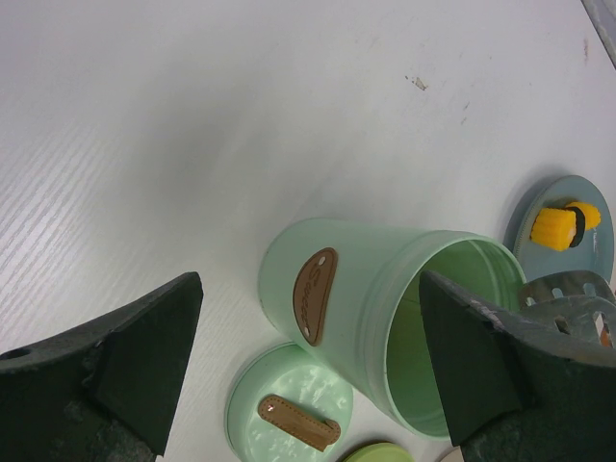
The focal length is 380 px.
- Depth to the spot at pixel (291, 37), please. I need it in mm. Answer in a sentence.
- Measured from the camera, the spot at pixel (291, 37) is 286 mm away.
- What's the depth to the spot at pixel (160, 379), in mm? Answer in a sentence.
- From where the picture was taken, the spot at pixel (160, 379) is about 109 mm away.
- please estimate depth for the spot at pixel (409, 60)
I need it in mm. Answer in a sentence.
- The camera depth at the spot at pixel (409, 60) is 342 mm.
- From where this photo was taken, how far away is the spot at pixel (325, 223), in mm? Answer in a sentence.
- Along the camera's viewing axis, the spot at pixel (325, 223) is 267 mm out.
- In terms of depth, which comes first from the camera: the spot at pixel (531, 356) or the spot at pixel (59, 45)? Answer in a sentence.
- Of the spot at pixel (531, 356) and the spot at pixel (59, 45), the shallower in depth is the spot at pixel (531, 356).
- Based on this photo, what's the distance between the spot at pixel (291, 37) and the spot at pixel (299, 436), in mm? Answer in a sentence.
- Taking depth into account, the spot at pixel (291, 37) and the spot at pixel (299, 436) are 304 mm apart.
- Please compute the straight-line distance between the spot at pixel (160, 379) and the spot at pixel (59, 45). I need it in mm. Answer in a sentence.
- The real-world distance between the spot at pixel (160, 379) and the spot at pixel (59, 45) is approximately 214 mm.
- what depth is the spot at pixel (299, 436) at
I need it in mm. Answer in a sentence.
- Seen from the camera, the spot at pixel (299, 436) lies at a depth of 282 mm.
